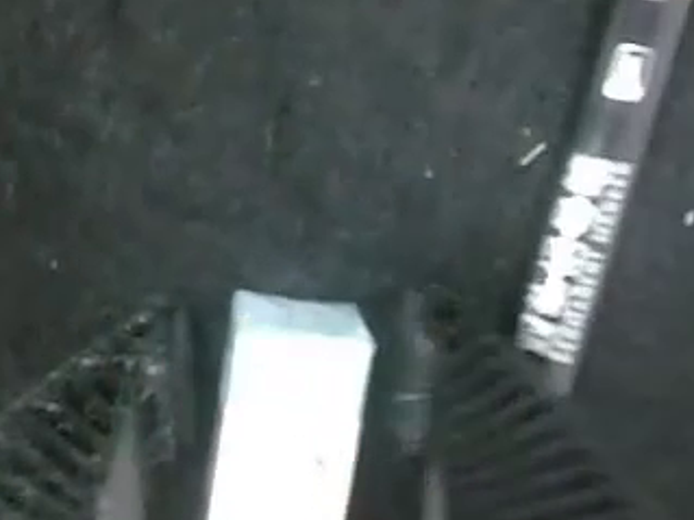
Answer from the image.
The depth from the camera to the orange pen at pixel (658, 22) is 5 in.
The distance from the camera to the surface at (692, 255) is 5 in.
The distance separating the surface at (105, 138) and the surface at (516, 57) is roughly 2 in.
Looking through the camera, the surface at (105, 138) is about 5 in away.
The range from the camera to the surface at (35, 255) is 5 in.
